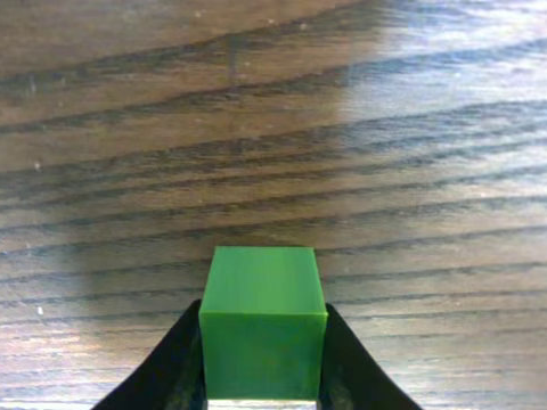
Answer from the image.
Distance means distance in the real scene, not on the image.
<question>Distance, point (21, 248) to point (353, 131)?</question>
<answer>4 inches</answer>
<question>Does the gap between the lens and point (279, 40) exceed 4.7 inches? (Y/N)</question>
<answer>N</answer>
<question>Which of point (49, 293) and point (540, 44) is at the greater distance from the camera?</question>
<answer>point (49, 293)</answer>
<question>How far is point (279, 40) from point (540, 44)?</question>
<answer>2 inches</answer>
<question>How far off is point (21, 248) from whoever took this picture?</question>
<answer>4 inches</answer>
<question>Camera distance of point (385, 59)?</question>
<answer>3 inches</answer>
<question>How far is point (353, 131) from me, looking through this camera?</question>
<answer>3 inches</answer>
